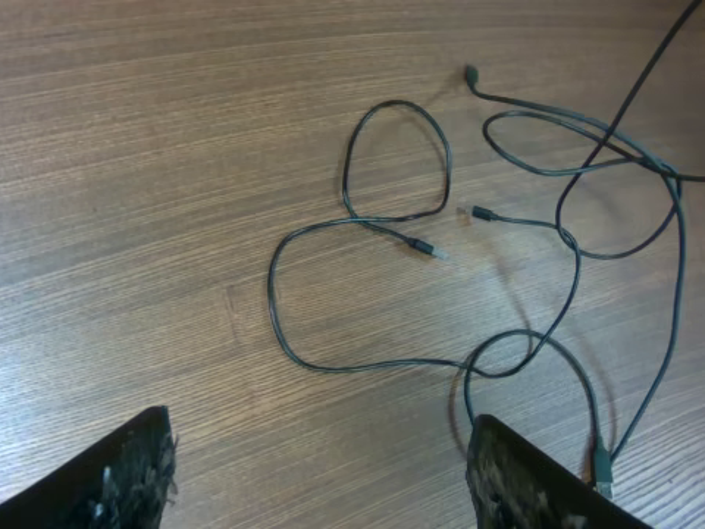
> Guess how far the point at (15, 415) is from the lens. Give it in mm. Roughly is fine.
283
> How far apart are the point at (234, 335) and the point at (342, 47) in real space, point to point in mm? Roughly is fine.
258
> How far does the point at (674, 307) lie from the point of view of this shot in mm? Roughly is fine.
479
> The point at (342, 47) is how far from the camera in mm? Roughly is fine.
407
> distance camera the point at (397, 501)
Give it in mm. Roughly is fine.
354
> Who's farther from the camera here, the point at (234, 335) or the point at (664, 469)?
point at (664, 469)
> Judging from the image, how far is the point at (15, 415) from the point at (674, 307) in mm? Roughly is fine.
562
